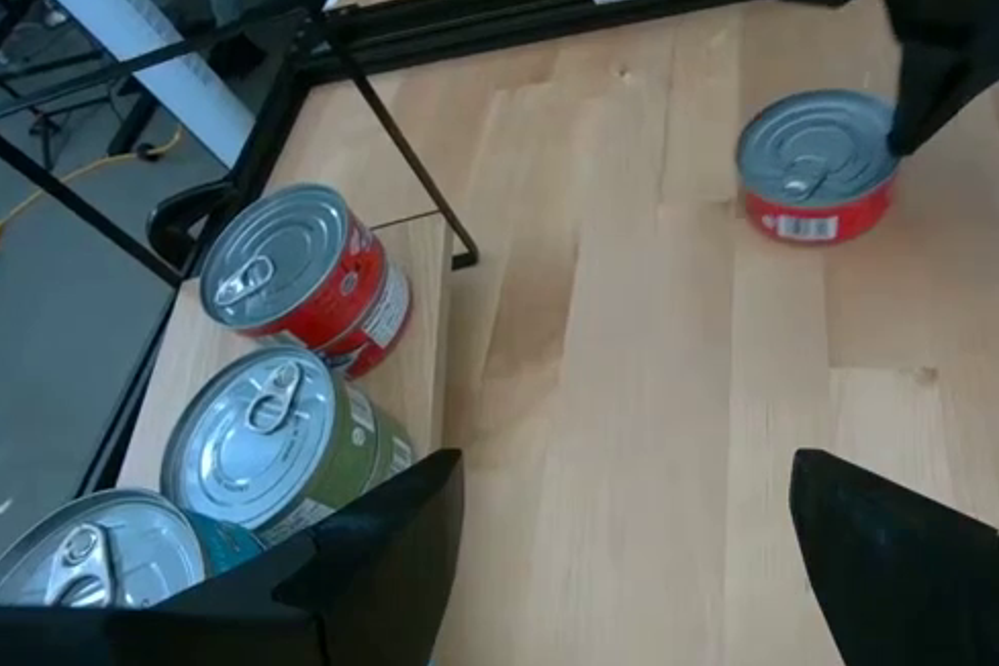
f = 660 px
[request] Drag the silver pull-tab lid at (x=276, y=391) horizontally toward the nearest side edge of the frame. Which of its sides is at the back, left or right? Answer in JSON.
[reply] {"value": "right"}
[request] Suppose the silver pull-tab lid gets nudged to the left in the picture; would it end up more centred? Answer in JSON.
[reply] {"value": "no"}
